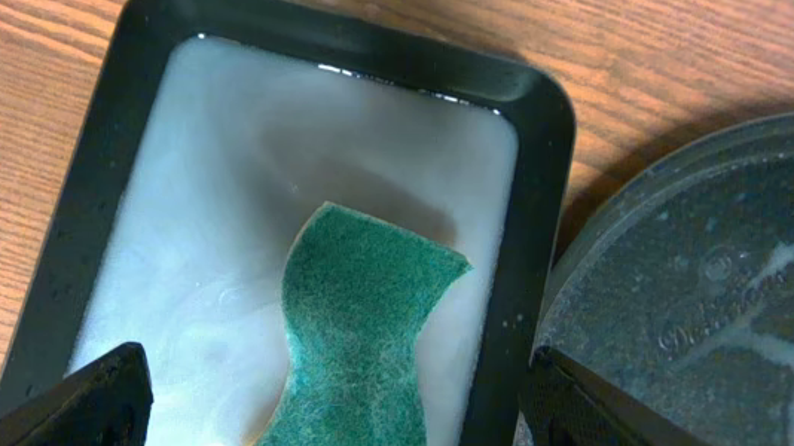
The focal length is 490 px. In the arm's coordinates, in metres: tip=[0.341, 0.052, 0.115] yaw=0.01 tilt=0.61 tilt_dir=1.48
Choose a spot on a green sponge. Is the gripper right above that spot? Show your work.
Green sponge: pixel (369, 274)
Where the gripper would land: (317, 323)
Offset right in the picture ~ 0.020 m
Offset up in the picture ~ 0.020 m
Picture right, in the arm's axes = (cos(yaw), sin(yaw)) = (cos(0.01), sin(0.01)) = (1.000, 0.010)
Picture up, in the arm's axes = (-sin(yaw), cos(yaw)) = (-0.010, 1.000)
Move = offset right * picture right + offset up * picture up = 0.020 * (1.000, 0.010) + 0.020 * (-0.010, 1.000) = (0.020, 0.020) m
New position = tip + move = (0.341, 0.052) + (0.020, 0.020) = (0.361, 0.072) m
Distance to move = sqrt(0.020**2 + 0.020**2) = 0.028 m
Lined up (within 0.02 m)? 0.028 >= 0.02, so no
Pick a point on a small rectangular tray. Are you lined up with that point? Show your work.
Small rectangular tray: pixel (183, 6)
Where the gripper would land: (317, 323)
Offset right in the picture ~ -0.059 m
Offset up in the picture ~ 0.132 m
Picture right, in the arm's axes = (cos(yaw), sin(yaw)) = (cos(0.01), sin(0.01)) = (1.000, 0.010)
Picture up, in the arm's axes = (-sin(yaw), cos(yaw)) = (-0.010, 1.000)
Move = offset right * picture right + offset up * picture up = -0.059 * (1.000, 0.010) + 0.132 * (-0.010, 1.000) = (-0.060, 0.131) m
New position = tip + move = (0.341, 0.052) + (-0.060, 0.131) = (0.281, 0.183) m
Distance to move = sqrt((-0.060)**2 + 0.131**2) = 0.144 m
Lined up (within 0.02 m)? 0.144 >= 0.02, so no
